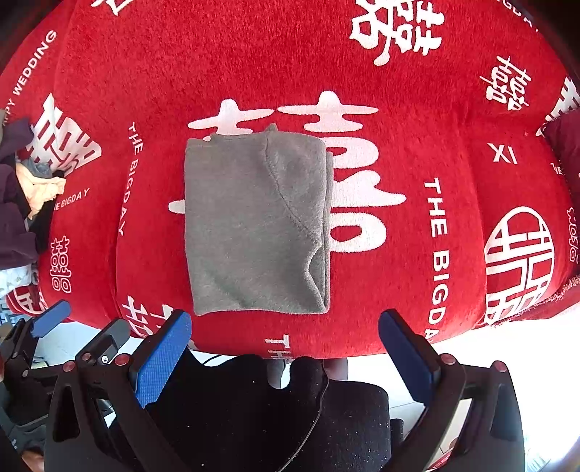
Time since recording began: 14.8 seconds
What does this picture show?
A folded grey garment lies on a red cover with white lettering and symbols, with black and blue gripper parts at the bottom of the view.
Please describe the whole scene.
A plush red surface printed with white wedding-themed words and characters fills most of the view, and a grey piece of clothing lies folded in its middle. More clothes are piled at the left edge. Black gripper arms with blue pads reach in from below, with a pale floor behind them.
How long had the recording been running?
It had been running for 14.8 seconds.
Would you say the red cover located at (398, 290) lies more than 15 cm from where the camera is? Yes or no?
yes
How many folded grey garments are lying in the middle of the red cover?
Just one
